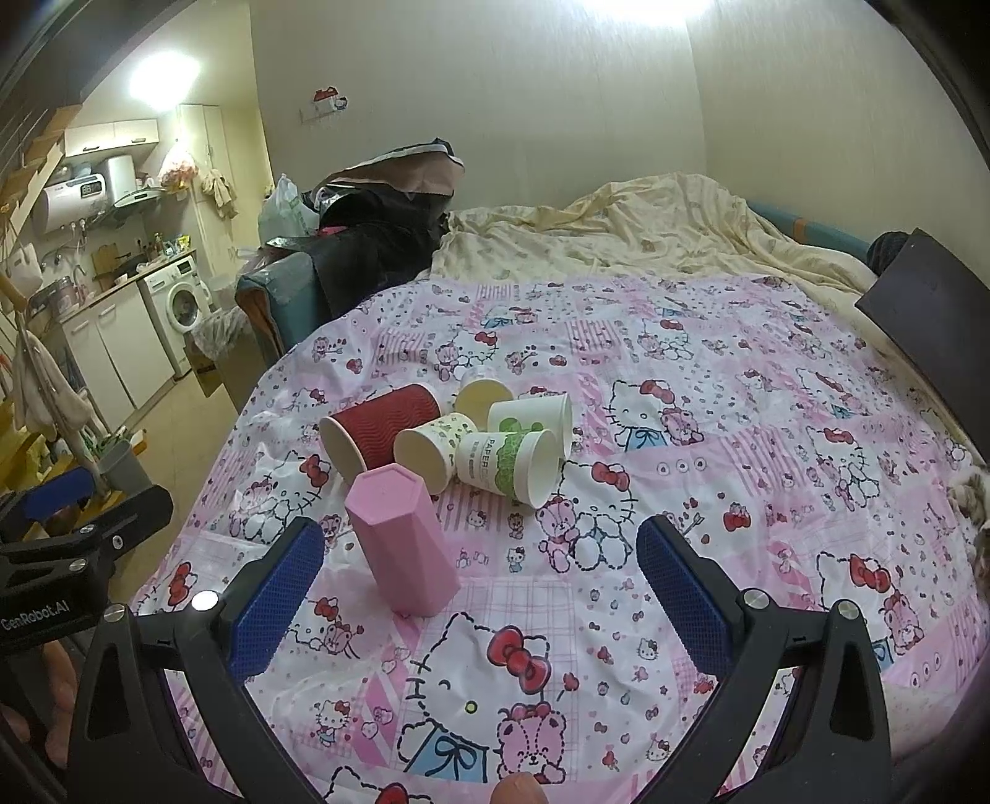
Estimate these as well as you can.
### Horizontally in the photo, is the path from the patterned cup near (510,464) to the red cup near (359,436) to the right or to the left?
left

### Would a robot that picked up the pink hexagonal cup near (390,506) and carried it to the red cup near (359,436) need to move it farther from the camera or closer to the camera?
farther

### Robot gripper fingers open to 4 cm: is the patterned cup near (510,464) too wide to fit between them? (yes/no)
yes

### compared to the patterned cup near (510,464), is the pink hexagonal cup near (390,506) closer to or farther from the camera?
closer

